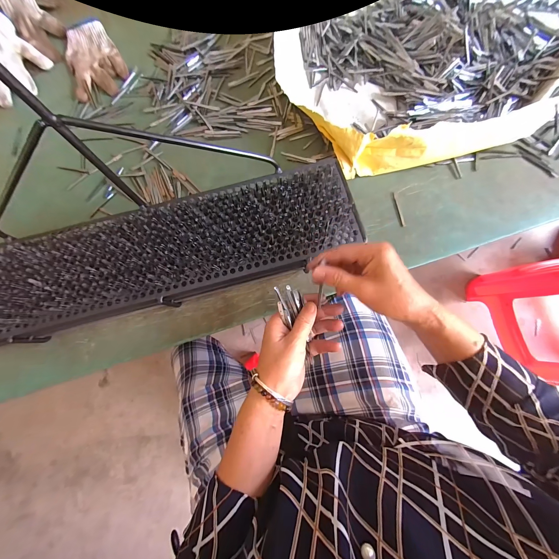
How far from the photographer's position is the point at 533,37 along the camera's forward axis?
462 mm

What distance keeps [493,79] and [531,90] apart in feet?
0.27

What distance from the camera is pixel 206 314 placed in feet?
1.33

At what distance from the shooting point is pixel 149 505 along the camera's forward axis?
2.939ft

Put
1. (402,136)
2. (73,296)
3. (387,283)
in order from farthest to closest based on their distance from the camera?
(402,136)
(73,296)
(387,283)

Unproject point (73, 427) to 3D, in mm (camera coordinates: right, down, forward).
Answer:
(-800, 573, 965)

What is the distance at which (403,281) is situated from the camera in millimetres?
253

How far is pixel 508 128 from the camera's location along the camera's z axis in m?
0.43

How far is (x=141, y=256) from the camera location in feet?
1.15

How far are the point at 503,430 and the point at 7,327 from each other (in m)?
0.63

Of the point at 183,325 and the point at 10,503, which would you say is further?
the point at 10,503

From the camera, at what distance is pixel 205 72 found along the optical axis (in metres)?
0.51

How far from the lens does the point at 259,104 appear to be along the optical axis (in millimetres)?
489

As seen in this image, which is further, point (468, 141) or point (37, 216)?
point (37, 216)

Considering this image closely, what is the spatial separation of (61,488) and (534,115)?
1718mm

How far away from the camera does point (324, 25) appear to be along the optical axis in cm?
51.6

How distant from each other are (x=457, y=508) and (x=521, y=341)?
0.89 metres

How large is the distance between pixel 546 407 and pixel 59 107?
945 millimetres

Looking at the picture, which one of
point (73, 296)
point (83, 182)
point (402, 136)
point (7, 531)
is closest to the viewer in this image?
point (73, 296)

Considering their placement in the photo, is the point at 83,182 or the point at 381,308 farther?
the point at 83,182

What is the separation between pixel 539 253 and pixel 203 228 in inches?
54.23

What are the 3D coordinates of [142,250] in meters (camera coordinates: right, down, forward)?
(-0.193, -0.041, 0.350)

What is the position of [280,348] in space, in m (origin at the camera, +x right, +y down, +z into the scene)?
(0.001, 0.077, 0.275)
